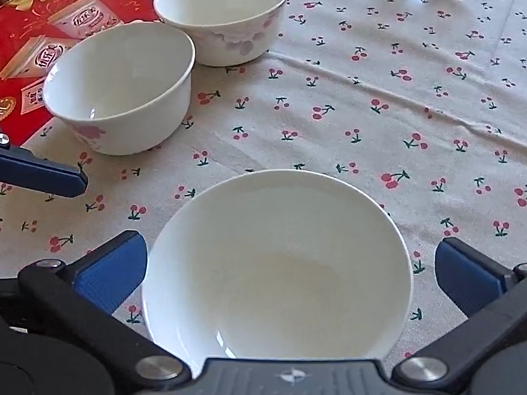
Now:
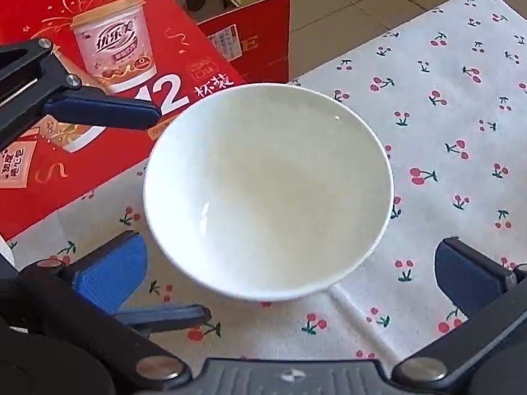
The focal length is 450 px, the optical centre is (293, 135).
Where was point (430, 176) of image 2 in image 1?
[318, 4]
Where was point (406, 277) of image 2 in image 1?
[321, 44]
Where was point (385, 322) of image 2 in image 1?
[317, 64]
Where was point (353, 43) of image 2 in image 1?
hidden
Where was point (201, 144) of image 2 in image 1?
[177, 1]
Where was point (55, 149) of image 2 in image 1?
hidden
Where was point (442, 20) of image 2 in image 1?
out of view
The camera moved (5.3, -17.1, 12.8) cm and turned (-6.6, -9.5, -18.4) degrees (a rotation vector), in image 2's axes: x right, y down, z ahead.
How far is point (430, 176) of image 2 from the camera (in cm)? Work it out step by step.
In image 1: (318, 4)
Lens distortion: too large to triangulate
Depth by eye ~ 26.0 cm
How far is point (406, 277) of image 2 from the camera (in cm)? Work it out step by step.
In image 1: (321, 44)
Lens distortion: too large to triangulate
Depth by eye ~ 22.2 cm
